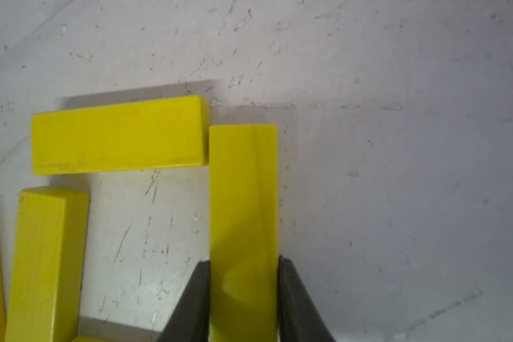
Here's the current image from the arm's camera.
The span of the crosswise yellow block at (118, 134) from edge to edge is 2.8 cm.
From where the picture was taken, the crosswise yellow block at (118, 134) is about 9.9 cm away.
